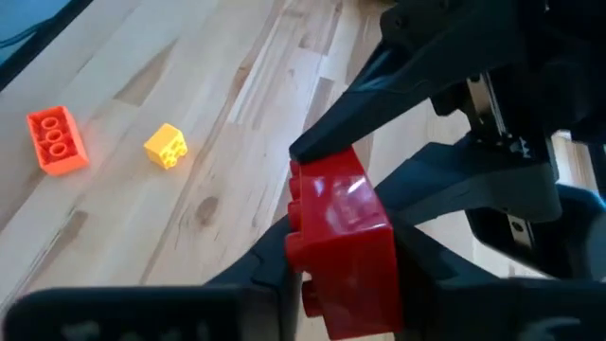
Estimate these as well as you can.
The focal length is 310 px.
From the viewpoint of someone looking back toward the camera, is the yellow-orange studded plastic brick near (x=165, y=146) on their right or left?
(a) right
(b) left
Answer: a
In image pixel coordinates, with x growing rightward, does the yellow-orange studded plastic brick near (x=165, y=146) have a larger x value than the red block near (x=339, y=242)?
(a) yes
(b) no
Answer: b
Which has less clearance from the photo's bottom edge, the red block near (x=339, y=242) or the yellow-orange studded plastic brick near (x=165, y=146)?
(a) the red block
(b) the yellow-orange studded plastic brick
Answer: a
